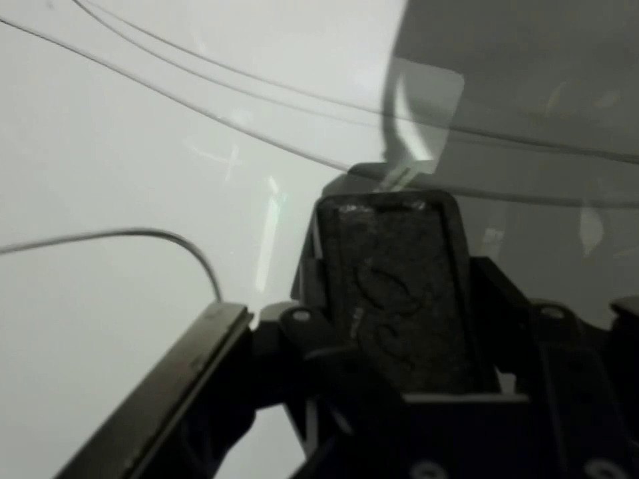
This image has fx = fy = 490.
**From where the camera stands, is the spot at column 149, row 420 or the spot at column 488, row 260 closer?**
The spot at column 149, row 420 is closer to the camera.

**Does the dark oblong block near column 401, row 259 fall at a range of less than 6cm from the camera? (yes/no)**
no

**Quick one: depth of the spot at column 452, row 283?**
Depth: 14.9cm.

**How far is the dark oblong block near column 401, row 259 to the spot at column 428, row 209?**
Approximately 2.2cm.

**Work out whether the spot at column 428, row 209 or the spot at column 202, row 357 is the more distant one.**
The spot at column 428, row 209 is farther.

**the camera and the spot at column 194, row 344 more than 18cm apart? (yes/no)**
no

**how far away is the spot at column 416, row 358 from the camera in this shot**
Somewhere near 14.0cm.

